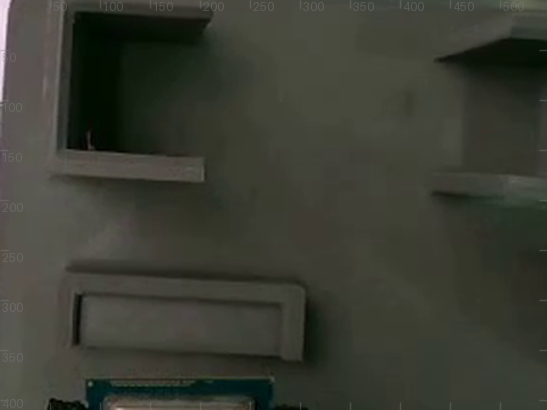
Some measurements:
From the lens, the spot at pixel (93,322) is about 7.2 inches away.
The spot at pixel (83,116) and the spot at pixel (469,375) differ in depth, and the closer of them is the spot at pixel (83,116).
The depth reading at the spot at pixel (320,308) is 7.9 inches.
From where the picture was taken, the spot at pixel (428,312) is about 8.2 inches away.
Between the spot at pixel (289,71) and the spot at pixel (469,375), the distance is 3.5 inches.
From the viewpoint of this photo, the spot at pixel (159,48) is 7.5 inches away.
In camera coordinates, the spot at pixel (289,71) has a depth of 7.7 inches.
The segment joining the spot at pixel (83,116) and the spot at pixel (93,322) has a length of 1.9 inches.
